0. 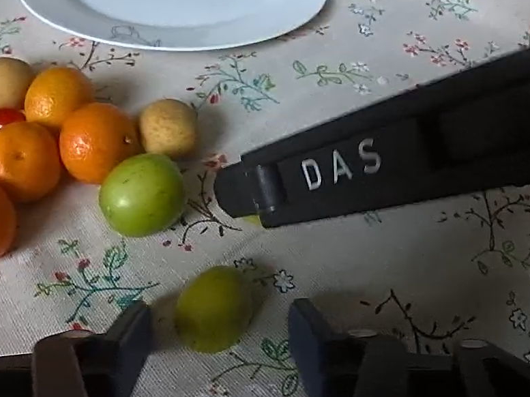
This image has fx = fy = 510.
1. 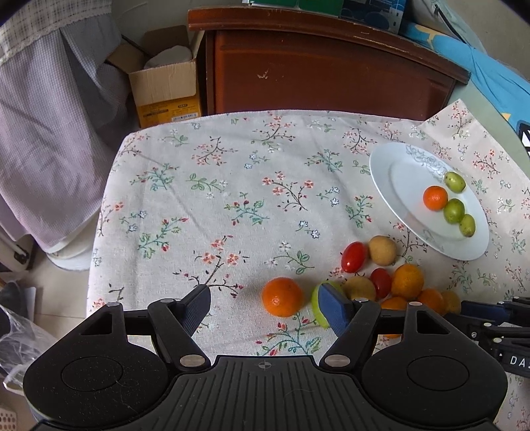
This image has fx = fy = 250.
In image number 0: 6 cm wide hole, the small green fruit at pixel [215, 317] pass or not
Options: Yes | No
Yes
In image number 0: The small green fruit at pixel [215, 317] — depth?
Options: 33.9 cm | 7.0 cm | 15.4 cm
15.4 cm
